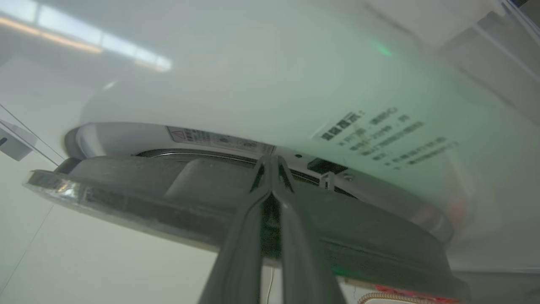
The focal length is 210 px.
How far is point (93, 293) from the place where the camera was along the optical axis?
41.4 centimetres

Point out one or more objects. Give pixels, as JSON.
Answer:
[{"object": "washing machine door", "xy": [127, 194]}]

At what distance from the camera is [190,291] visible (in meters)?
0.46

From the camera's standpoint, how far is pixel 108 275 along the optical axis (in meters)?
0.42
